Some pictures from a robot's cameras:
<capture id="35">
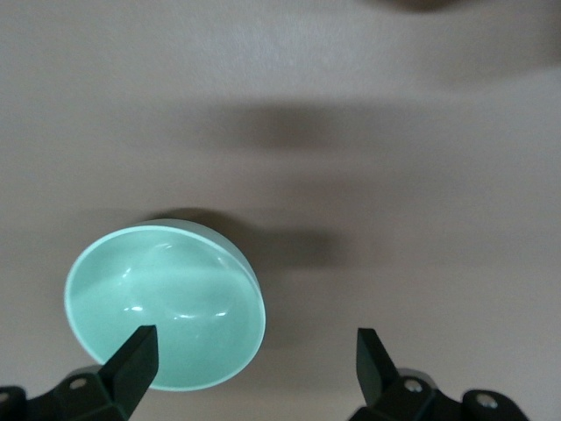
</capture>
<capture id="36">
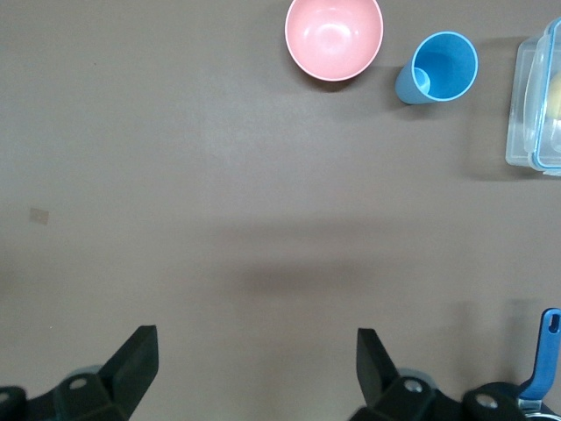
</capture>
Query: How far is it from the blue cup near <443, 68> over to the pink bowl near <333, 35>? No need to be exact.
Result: 17 centimetres
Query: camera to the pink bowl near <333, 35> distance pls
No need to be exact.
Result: 50 centimetres
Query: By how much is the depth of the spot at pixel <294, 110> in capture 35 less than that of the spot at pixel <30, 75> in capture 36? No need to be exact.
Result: 29 centimetres
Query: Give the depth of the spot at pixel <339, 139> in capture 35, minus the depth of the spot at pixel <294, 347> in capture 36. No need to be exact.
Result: -35 centimetres
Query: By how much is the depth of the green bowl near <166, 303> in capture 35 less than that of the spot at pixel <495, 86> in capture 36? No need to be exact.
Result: 25 centimetres
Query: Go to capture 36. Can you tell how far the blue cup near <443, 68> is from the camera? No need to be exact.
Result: 48 centimetres
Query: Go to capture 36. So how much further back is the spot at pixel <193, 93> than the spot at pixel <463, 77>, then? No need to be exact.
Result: 9 centimetres
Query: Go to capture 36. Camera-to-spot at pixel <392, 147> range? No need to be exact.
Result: 54 centimetres
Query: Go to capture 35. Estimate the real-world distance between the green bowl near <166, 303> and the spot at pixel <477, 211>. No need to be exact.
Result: 26 centimetres
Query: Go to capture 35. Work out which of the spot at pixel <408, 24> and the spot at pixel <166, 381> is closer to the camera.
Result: The spot at pixel <408, 24>
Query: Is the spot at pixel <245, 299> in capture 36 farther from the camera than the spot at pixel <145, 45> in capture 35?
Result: Yes
